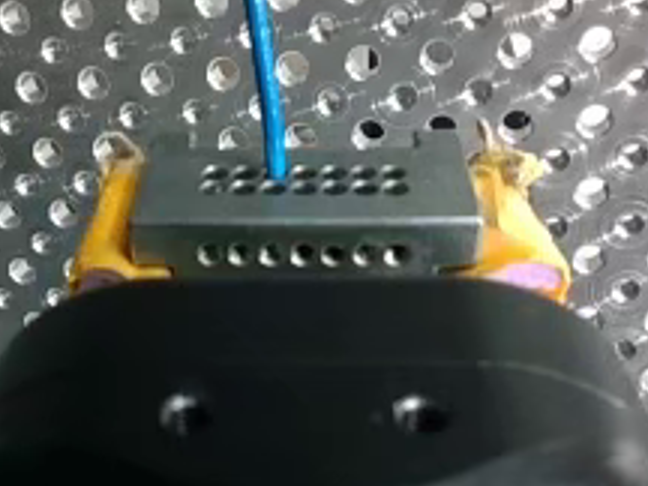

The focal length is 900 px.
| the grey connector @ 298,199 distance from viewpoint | 12.4 centimetres |
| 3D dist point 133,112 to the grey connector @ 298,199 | 15.8 centimetres |
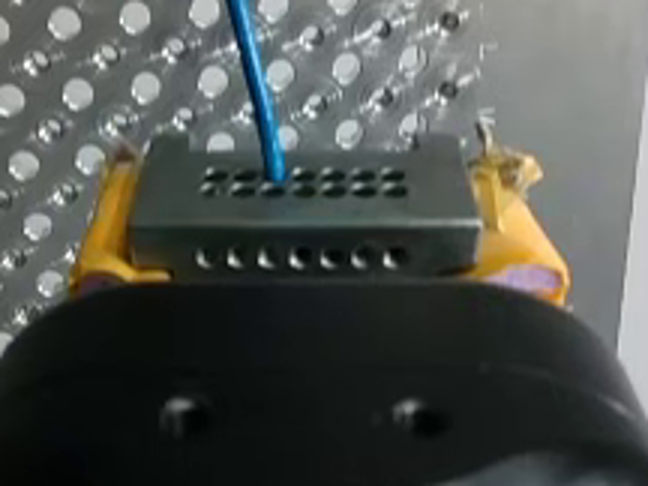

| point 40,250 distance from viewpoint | 28.5 centimetres |
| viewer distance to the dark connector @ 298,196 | 12.6 centimetres |
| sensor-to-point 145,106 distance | 27.2 centimetres |
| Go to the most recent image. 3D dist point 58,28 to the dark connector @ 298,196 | 16.2 centimetres |
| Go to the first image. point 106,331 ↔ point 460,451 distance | 3.5 centimetres |
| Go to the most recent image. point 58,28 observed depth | 26.0 centimetres |
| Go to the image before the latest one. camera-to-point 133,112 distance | 26.9 centimetres |
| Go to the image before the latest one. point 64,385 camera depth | 8.0 centimetres |
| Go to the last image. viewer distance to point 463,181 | 12.9 centimetres |
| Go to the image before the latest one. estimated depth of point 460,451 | 7.4 centimetres |
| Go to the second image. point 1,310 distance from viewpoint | 29.2 centimetres |
